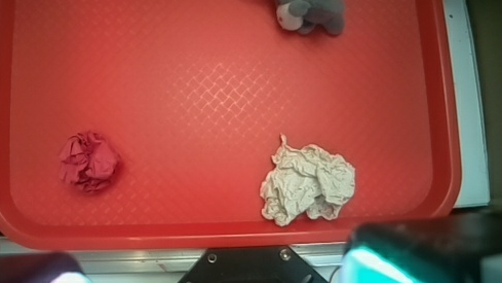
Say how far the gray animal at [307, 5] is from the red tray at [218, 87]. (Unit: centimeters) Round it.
~11 centimeters

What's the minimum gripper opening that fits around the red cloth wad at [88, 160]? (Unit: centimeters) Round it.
~5 centimeters

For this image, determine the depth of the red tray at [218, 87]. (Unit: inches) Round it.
~12 inches

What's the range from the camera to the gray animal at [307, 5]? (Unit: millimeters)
~302 millimeters

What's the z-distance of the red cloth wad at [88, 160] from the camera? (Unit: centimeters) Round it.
~30 centimeters

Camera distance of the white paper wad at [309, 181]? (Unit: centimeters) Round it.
~30 centimeters

